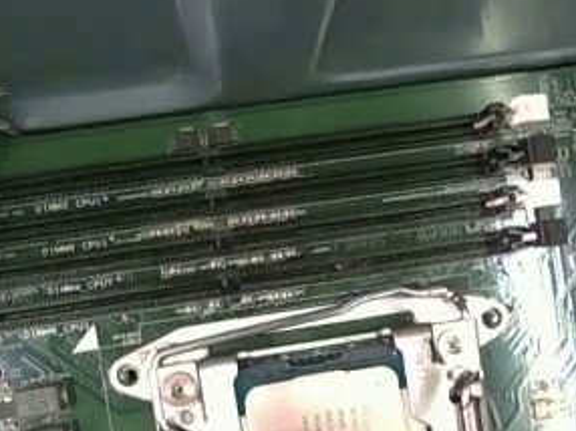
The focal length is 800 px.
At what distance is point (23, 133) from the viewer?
8.24 inches

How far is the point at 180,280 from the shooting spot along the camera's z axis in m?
0.203

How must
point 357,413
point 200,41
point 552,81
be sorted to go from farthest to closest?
point 552,81, point 357,413, point 200,41

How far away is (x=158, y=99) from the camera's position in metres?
0.204

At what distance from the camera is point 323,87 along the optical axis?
8.19 inches

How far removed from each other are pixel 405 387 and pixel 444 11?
3.56 inches

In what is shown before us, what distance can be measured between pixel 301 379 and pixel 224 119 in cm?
6.9

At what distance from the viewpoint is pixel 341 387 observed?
195 mm

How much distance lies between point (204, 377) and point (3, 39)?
3.51 inches

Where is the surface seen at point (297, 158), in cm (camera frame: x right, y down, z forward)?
(0.3, -1.4, 20.8)

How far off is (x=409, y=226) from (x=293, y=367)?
0.155ft

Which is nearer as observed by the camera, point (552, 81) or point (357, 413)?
point (357, 413)

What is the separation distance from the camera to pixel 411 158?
0.209 meters

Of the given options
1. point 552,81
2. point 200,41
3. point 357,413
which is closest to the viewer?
point 200,41

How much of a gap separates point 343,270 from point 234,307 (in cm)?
2.9

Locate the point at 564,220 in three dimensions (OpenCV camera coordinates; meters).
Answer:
(0.068, 0.001, 0.194)

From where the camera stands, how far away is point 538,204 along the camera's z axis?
0.636 feet

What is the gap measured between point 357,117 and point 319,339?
0.058m

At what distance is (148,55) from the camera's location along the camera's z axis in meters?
0.174

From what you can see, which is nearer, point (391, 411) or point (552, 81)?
point (391, 411)

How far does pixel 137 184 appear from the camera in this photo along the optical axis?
0.206 m

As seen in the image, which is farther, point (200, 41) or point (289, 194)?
point (289, 194)

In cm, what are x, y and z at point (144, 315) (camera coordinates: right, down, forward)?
(-3.6, 2.6, 20.4)
